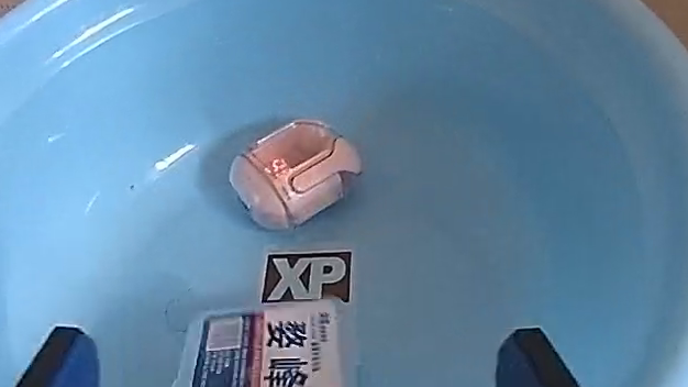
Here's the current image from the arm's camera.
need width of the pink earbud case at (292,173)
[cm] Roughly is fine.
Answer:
5 centimetres
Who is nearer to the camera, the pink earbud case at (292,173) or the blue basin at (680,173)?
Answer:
the blue basin
